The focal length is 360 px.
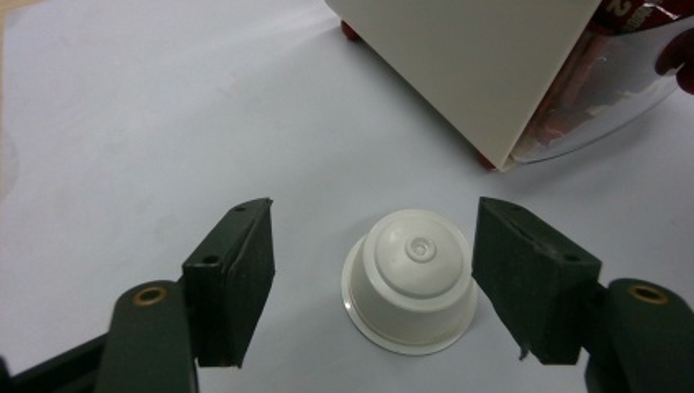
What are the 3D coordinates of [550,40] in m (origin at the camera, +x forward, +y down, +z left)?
(0.103, -0.046, -0.059)

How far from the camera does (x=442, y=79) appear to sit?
0.504 feet

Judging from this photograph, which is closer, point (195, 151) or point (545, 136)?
point (545, 136)

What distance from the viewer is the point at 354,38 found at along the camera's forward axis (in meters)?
0.230

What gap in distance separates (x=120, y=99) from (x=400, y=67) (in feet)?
0.538

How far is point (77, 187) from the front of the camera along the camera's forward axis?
0.573ft

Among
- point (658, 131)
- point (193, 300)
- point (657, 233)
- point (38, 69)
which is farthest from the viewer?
point (38, 69)

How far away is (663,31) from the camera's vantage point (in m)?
0.101

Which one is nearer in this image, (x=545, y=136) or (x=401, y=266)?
(x=401, y=266)

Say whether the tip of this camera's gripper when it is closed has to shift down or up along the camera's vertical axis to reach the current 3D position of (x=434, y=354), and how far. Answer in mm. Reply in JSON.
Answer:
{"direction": "down", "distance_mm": 50}

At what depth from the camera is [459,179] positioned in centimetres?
17.0

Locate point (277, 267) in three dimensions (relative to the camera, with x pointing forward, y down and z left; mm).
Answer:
(149, 30, 29)

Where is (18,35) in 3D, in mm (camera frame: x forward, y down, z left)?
(248, -113, 230)

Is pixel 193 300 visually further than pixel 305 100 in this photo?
No

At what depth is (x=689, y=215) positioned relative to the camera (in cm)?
15.7

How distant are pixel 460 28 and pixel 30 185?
21.3 cm

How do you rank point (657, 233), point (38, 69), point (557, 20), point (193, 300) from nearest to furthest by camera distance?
point (193, 300) < point (557, 20) < point (657, 233) < point (38, 69)

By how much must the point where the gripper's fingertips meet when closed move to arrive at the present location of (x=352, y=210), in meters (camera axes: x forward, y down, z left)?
(0.049, -0.001, 0.007)

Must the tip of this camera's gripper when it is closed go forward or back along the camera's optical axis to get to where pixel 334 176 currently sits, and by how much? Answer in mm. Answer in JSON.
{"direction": "forward", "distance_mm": 60}

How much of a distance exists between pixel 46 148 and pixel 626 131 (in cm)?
30.7

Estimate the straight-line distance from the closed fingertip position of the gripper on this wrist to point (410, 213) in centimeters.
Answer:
2.0

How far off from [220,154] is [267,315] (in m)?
0.088

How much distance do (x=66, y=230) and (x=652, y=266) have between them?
0.255 metres

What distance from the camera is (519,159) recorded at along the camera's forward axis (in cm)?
14.4

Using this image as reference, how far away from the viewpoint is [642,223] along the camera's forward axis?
0.509 ft

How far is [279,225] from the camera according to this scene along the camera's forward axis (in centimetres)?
16.0

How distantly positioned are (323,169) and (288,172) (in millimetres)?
17
